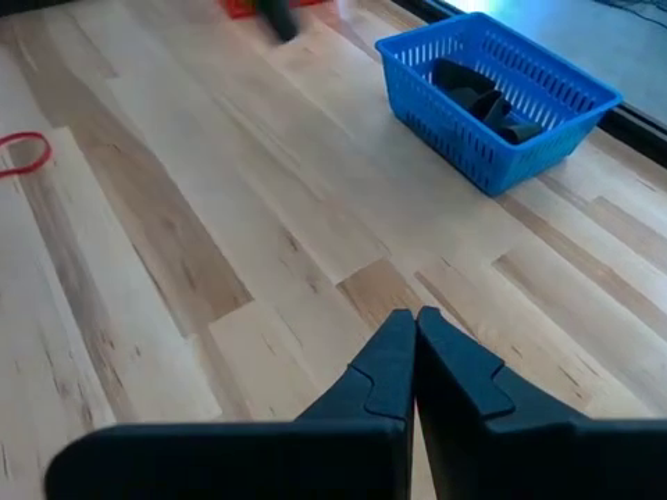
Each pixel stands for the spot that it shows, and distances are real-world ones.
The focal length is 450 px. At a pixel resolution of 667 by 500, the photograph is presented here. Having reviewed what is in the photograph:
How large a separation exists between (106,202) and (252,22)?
271mm

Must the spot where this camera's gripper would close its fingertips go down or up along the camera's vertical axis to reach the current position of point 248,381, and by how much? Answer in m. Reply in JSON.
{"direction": "down", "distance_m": 0.050}

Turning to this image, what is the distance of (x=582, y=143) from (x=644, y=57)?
2322 mm

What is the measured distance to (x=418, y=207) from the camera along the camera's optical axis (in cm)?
31.2

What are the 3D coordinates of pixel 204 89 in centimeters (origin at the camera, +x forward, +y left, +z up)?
(40.5, 11.1, 14.1)

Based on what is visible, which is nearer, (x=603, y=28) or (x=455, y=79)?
(x=455, y=79)

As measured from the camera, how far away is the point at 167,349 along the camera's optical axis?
25.2 centimetres

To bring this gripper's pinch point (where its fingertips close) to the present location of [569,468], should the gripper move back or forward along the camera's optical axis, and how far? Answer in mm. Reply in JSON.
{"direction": "back", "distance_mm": 72}

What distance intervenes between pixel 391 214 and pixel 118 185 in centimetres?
19.3

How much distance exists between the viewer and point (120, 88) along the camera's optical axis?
0.408 meters

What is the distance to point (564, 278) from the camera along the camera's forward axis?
272 millimetres

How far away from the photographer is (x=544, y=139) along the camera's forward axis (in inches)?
10.63

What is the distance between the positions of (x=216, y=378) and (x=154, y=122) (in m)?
0.232

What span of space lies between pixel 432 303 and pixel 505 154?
0.104 m

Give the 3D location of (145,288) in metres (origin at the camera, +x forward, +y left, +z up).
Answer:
(0.277, 0.110, -0.023)

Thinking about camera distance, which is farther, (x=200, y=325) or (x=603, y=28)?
(x=603, y=28)

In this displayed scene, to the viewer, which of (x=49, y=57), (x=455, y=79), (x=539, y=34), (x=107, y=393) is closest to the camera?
(x=107, y=393)

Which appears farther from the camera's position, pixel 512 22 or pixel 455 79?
pixel 512 22

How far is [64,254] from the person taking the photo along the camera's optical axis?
0.295m

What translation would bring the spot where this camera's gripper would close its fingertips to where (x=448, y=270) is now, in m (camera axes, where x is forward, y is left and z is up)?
(0.171, -0.052, 0.006)

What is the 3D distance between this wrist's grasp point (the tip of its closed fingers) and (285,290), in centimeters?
17.2

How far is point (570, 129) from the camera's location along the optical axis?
28.3cm

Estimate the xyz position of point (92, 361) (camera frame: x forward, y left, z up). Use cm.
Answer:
(24.9, 12.6, -5.9)

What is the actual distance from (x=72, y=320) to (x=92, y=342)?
21 millimetres

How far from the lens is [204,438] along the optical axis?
0.035m

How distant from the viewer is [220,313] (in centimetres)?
26.5

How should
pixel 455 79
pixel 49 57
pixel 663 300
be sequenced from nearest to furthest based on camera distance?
pixel 663 300, pixel 455 79, pixel 49 57
